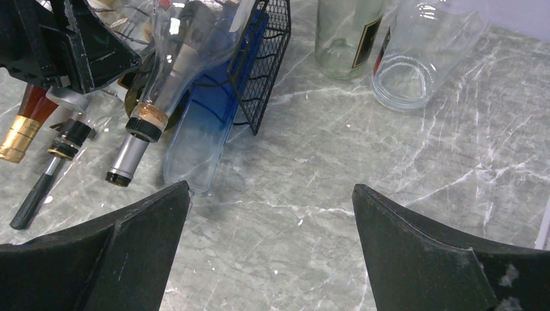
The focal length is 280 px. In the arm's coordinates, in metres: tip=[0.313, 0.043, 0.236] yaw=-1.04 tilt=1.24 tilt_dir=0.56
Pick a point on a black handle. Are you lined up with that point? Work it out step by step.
Black handle: pixel (21, 220)
Going straight down, the gripper lands at: (290, 232)
Error right in the picture ≈ -0.371 m
Error up in the picture ≈ 0.015 m
Picture right, in the arm's axes = (cos(yaw), sin(yaw)) = (cos(-1.04), sin(-1.04)) = (0.506, -0.862)
Picture up, in the arm's axes = (-sin(yaw), cos(yaw)) = (0.862, 0.506)
Move = error right × picture right + error up × picture up = -0.371 × (0.506, -0.862) + 0.015 × (0.862, 0.506) = (-0.175, 0.327) m
Goal = tip + move = (0.313, 0.043) + (-0.175, 0.327) = (0.138, 0.370) m
Distance to move = √((-0.175)² + 0.327²) = 0.371 m
Lined up (within 0.02 m)? 0.371 ≥ 0.02, so no
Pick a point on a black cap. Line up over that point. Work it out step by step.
Black cap: pixel (140, 127)
Going straight down, the gripper lands at: (290, 232)
Error right in the picture ≈ -0.118 m
Error up in the picture ≈ 0.069 m
Picture right, in the arm's axes = (cos(yaw), sin(yaw)) = (cos(-1.04), sin(-1.04)) = (0.506, -0.862)
Picture up, in the arm's axes = (-sin(yaw), cos(yaw)) = (0.862, 0.506)
Move = error right × picture right + error up × picture up = -0.118 × (0.506, -0.862) + 0.069 × (0.862, 0.506) = (0.000, 0.137) m
Goal = tip + move = (0.313, 0.043) + (0.000, 0.137) = (0.313, 0.180) m
Distance to move = √(0.000² + 0.137²) = 0.137 m
Lined up before moving (within 0.02 m)? 0.137 ≥ 0.02, so no
